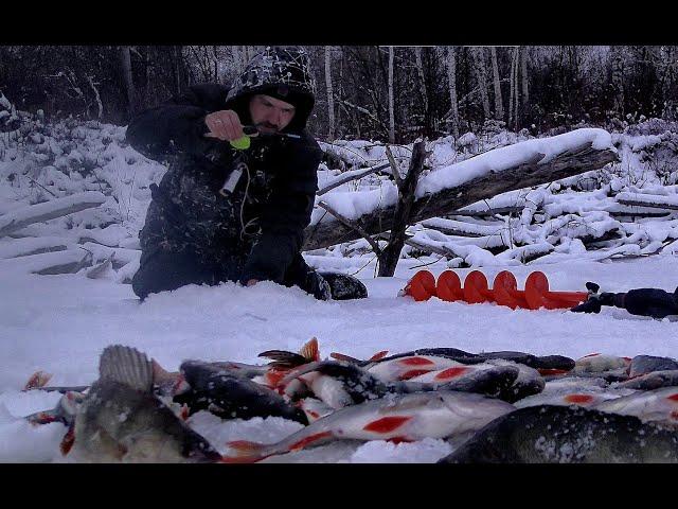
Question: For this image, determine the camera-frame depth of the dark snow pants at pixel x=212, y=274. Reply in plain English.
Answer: Somewhere near 14.0 ft.

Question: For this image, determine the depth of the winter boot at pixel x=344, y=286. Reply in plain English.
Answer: It's about 16.1 ft away.

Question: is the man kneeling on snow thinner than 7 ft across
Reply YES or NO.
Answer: YES.

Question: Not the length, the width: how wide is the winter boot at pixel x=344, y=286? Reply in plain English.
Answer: I'd say 0.4 ft.

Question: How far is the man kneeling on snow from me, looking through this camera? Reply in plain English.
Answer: It's roughly 13.7 ft from the lens.

